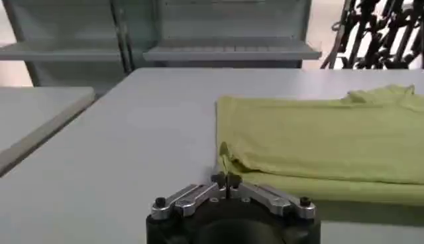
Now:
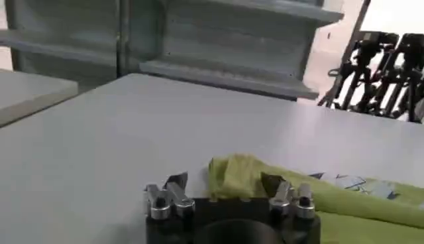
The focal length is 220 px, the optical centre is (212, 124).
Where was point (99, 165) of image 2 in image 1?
[130, 157]
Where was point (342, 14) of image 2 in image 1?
out of view
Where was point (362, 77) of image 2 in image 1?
[367, 25]
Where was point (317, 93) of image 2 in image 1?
[321, 52]
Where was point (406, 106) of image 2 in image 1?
[419, 48]
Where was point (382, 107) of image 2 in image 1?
[392, 53]
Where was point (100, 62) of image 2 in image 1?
[106, 59]
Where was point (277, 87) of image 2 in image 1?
[279, 53]
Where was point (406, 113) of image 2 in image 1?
[420, 55]
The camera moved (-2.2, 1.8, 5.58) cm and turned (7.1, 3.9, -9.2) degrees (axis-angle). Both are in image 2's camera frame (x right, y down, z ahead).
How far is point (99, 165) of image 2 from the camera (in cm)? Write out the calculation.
In image 1: (130, 157)
Lens distortion: small
With the camera's turn undone = (130, 157) rotated by (-7.1, -3.9, 9.2) degrees = (104, 171)
Shift in y = 171 - 165 = 6 px, too small to triangulate
Depth ≈ 23.8 cm
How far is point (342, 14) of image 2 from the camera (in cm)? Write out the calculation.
In image 1: out of view, so can't triangulate
Depth ≈ 95.1 cm
